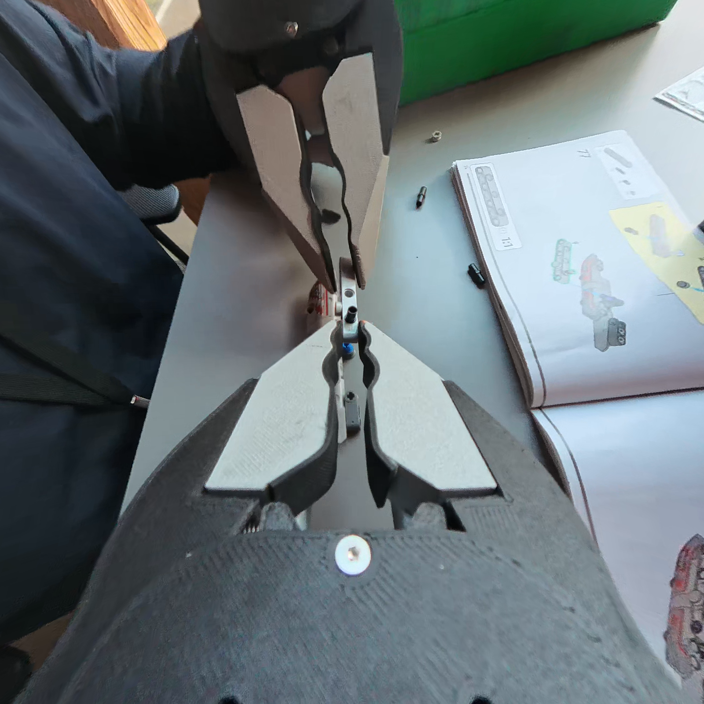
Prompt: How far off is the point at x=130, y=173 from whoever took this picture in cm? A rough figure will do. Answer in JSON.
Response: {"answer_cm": 31}

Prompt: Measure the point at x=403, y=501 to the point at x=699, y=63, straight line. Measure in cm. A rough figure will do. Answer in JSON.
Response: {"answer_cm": 41}

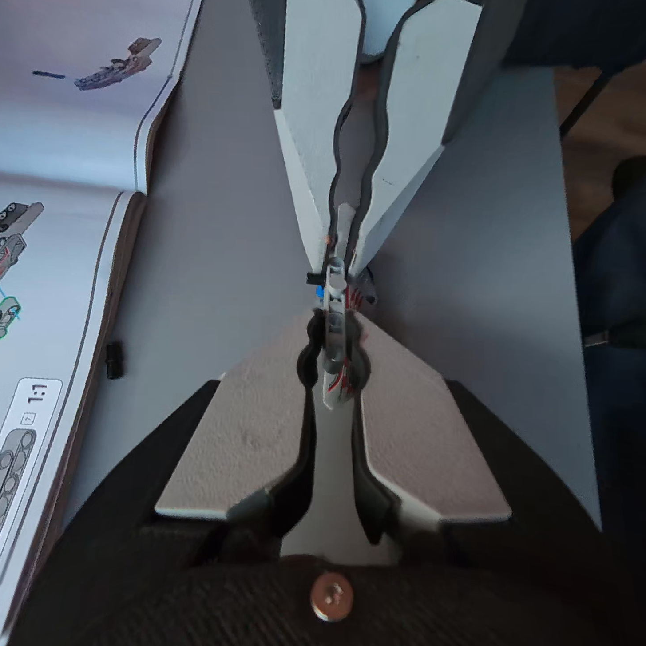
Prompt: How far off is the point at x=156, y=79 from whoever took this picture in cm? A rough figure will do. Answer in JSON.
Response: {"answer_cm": 23}

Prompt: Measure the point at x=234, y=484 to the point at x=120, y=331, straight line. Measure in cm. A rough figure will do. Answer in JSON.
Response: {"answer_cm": 13}

